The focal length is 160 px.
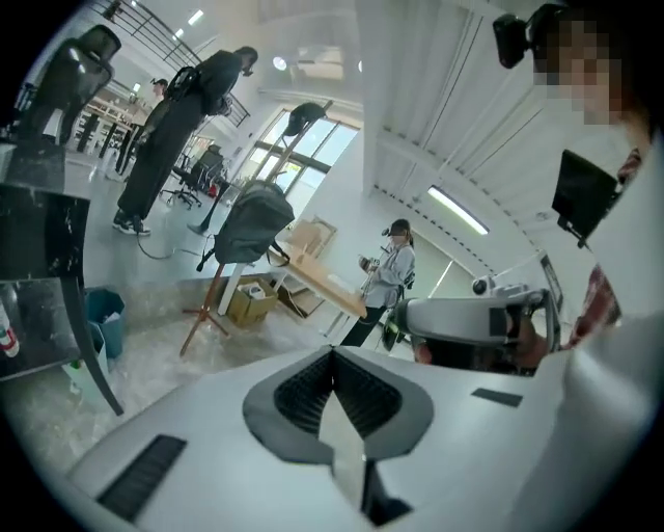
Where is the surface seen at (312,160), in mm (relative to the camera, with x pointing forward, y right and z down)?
(4207, -541, -3288)

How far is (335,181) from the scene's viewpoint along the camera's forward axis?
3.878 m

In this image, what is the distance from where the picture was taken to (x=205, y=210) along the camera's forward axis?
2.650m

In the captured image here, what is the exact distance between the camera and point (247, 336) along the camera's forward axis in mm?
1179

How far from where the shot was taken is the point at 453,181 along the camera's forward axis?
66.33 inches

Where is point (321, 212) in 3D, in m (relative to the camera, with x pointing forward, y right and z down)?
(3.984, -0.250, -1.470)

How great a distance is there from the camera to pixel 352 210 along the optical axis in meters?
3.811

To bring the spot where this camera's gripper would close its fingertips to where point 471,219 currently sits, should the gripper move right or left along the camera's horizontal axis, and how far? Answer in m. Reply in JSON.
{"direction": "right", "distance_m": 2.123}

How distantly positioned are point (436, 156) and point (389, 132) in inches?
29.87

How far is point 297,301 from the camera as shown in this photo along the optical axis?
2119 millimetres

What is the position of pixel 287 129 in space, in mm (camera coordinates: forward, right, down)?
(679, -235, -767)

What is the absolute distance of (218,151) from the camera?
2.001 metres

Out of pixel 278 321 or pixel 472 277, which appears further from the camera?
pixel 472 277

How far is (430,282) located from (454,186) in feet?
7.652

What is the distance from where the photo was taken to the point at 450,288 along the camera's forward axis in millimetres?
3336

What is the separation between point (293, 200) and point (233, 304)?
401.7 cm

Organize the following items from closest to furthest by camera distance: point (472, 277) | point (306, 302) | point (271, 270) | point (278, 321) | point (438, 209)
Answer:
point (278, 321)
point (271, 270)
point (306, 302)
point (438, 209)
point (472, 277)

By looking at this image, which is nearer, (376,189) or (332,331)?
(332,331)

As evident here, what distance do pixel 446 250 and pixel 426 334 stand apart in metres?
4.296

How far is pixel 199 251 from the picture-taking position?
48.82 inches

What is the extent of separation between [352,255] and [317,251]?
0.879 meters

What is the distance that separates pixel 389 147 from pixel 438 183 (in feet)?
3.309

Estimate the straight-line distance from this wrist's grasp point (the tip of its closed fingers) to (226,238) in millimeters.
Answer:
714

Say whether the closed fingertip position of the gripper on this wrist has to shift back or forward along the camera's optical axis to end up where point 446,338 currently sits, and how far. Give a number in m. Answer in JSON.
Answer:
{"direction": "back", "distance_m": 0.026}

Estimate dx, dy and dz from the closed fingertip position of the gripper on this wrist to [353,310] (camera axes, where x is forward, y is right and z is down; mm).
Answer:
(843, 134, 210)

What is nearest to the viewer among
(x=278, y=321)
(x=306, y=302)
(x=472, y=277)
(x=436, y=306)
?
(x=436, y=306)

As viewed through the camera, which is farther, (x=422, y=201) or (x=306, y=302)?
(x=422, y=201)
